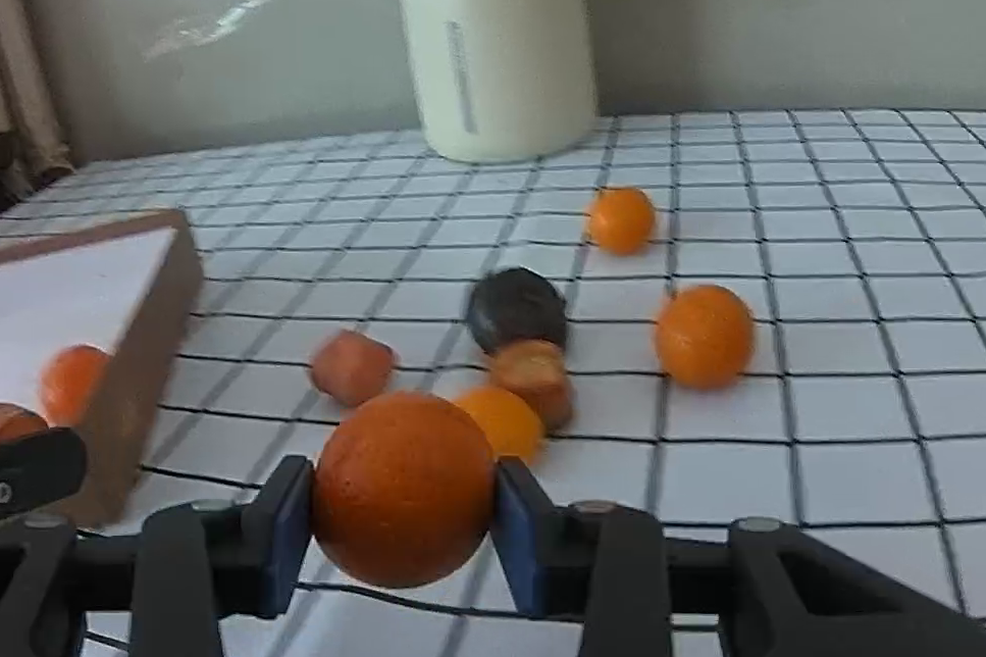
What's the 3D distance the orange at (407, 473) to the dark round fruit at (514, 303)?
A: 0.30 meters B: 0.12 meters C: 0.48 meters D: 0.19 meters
D: 0.19 meters
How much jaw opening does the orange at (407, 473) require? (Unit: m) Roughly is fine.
0.03 meters
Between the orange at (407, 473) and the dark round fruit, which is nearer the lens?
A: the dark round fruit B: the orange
B: the orange
